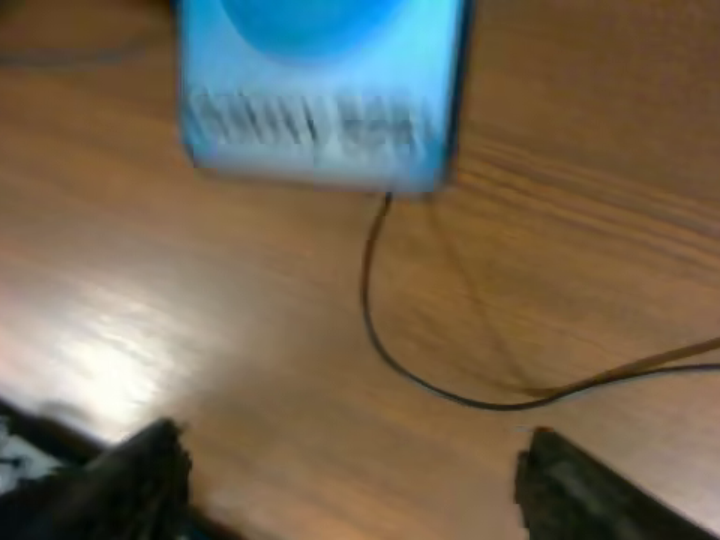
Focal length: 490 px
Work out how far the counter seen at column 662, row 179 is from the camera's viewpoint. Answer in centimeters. Approximately 30.7 centimeters.
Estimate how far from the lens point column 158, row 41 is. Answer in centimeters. 43.8 centimeters, roughly.
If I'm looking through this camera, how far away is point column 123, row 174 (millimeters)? That's 445 millimeters.
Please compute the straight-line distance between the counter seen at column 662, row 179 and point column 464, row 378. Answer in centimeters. 18.3 centimeters
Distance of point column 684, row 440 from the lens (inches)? 11.8 inches.
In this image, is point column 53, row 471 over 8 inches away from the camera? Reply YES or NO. YES.
